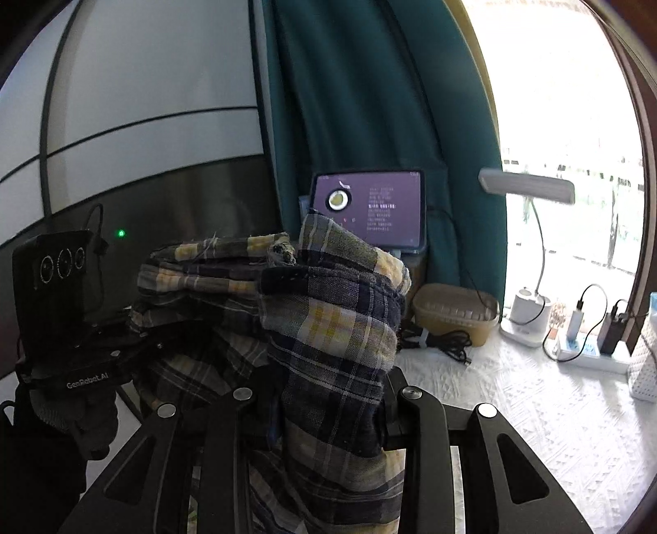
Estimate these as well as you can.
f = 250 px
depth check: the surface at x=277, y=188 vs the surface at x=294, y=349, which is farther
the surface at x=277, y=188
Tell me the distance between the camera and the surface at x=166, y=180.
about 43 centimeters
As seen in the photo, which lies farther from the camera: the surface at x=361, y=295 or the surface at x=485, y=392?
the surface at x=485, y=392
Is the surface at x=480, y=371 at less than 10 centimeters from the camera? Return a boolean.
false
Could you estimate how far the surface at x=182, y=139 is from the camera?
about 42 centimeters
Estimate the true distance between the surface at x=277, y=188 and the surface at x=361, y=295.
about 52 centimeters
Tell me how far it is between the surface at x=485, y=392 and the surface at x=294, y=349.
about 33 centimeters
